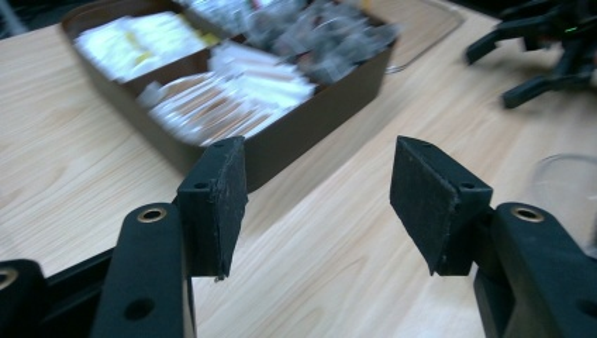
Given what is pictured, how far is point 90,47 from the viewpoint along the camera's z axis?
0.967 feet

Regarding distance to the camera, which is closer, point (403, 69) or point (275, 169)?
point (275, 169)

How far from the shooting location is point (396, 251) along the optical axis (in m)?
0.227

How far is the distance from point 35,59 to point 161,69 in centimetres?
20.0

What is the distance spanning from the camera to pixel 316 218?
239mm

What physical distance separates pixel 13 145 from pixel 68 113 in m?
0.051

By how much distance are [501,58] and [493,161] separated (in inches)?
8.21

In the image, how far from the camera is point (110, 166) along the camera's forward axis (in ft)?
0.844

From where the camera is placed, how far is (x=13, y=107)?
0.294m

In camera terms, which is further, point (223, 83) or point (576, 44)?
point (576, 44)

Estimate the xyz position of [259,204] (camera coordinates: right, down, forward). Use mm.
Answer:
(-31, 28, 244)

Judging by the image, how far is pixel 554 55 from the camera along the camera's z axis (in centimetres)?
42.6

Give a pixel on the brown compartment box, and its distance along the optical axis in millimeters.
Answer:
[296,134], 250 millimeters

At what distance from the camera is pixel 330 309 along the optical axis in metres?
0.199

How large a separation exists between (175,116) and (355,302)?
0.184 metres

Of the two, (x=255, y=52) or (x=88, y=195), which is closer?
(x=88, y=195)

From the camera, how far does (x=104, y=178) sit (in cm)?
24.9

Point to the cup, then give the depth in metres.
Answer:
[563,190], 0.273 metres

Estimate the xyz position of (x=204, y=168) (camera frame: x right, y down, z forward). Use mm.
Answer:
(-26, 0, 86)
